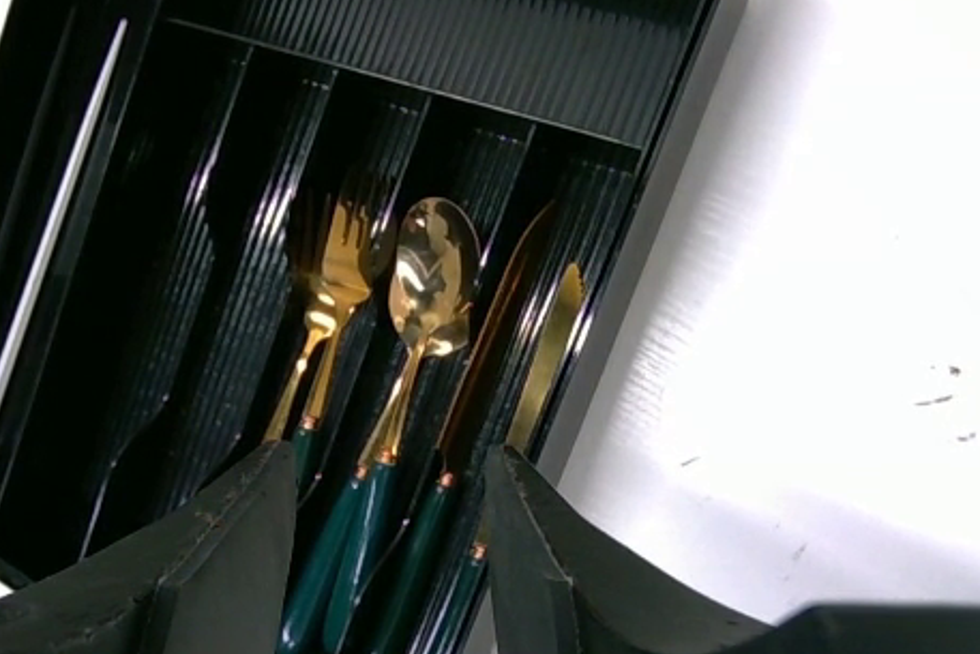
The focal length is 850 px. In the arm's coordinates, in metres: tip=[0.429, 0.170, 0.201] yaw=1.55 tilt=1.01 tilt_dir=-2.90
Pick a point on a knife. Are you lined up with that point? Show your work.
Knife: at (466, 414)
Where the gripper would land if it went straight down: (591, 446)
Offset right in the picture: about -0.046 m
Offset up in the picture: about 0.012 m
Picture right, in the arm's axes = (cos(yaw), sin(yaw)) = (cos(1.55), sin(1.55)) = (0.021, 1.000)
Picture up, in the arm's axes = (-sin(yaw), cos(yaw)) = (-1.000, 0.021)
Move = offset right * picture right + offset up * picture up = -0.046 * (0.021, 1.000) + 0.012 * (-1.000, 0.021) = (-0.013, -0.046) m
Goal = tip + move = (0.429, 0.170) + (-0.013, -0.046) = (0.416, 0.124) m
Distance to move = sqrt((-0.013)^2 + (-0.046)^2) = 0.048 m
Lined up (within 0.02 m)? 0.048 >= 0.02, so no
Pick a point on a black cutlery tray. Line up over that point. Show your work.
Black cutlery tray: at (393, 26)
Where the gripper would land if it went straight down: (591, 446)
Offset right in the picture: about -0.079 m
Offset up in the picture: about 0.173 m
Picture right, in the arm's axes = (cos(yaw), sin(yaw)) = (cos(1.55), sin(1.55)) = (0.021, 1.000)
Picture up, in the arm's axes = (-sin(yaw), cos(yaw)) = (-1.000, 0.021)
Move = offset right * picture right + offset up * picture up = -0.079 * (0.021, 1.000) + 0.173 * (-1.000, 0.021) = (-0.175, -0.075) m
Goal = tip + move = (0.429, 0.170) + (-0.175, -0.075) = (0.254, 0.095) m
Distance to move = sqrt((-0.175)^2 + (-0.075)^2) = 0.190 m
Lined up before moving (within 0.02 m)? 0.190 >= 0.02, so no
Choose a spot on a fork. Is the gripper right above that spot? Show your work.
Fork: at (337, 279)
Where the gripper would land if it went straight down: (591, 446)
Offset right in the picture: about -0.096 m
Offset up in the picture: about 0.066 m
Picture right, in the arm's axes = (cos(yaw), sin(yaw)) = (cos(1.55), sin(1.55)) = (0.021, 1.000)
Picture up, in the arm's axes = (-sin(yaw), cos(yaw)) = (-1.000, 0.021)
Move = offset right * picture right + offset up * picture up = -0.096 * (0.021, 1.000) + 0.066 * (-1.000, 0.021) = (-0.068, -0.095) m
Goal = tip + move = (0.429, 0.170) + (-0.068, -0.095) = (0.361, 0.075) m
Distance to move = sqrt((-0.068)^2 + (-0.095)^2) = 0.117 m
Lined up (within 0.02 m)? 0.117 >= 0.02, so no
